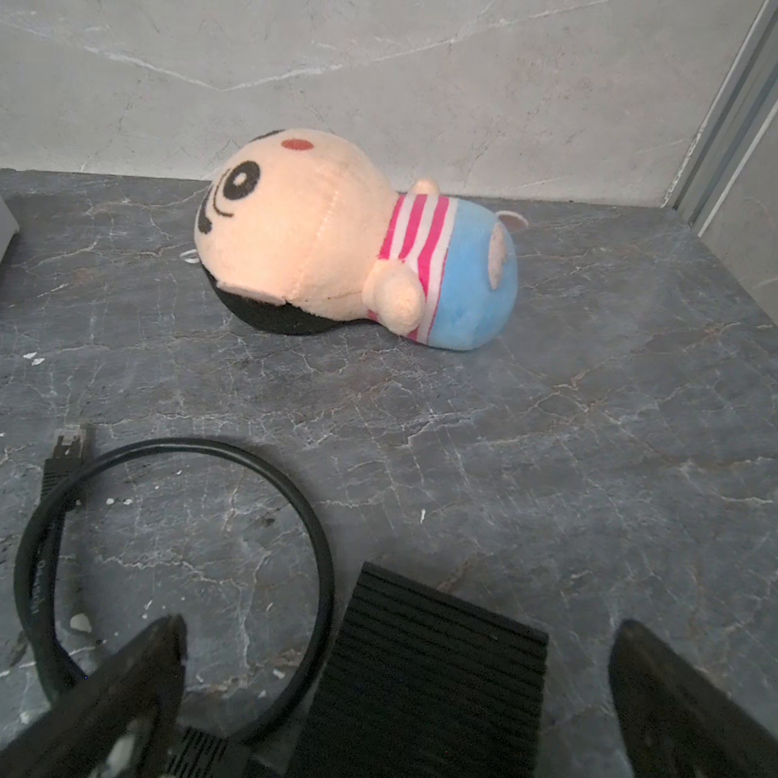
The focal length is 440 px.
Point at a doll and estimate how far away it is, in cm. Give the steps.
Location: (317, 228)
Endpoints: (206, 193), (518, 276)
Span in the image = √((518 - 206)² + (276 - 193)²) = 323 px
Real span ≈ 15.8 cm
Distance = focal length × real span / span in the image = 440 × 15.8 / 323 = 21.5 cm
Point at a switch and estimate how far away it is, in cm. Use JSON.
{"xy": [430, 679], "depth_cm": 13.1}
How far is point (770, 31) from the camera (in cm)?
34.0
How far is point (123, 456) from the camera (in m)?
0.18
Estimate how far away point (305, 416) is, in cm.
22.5
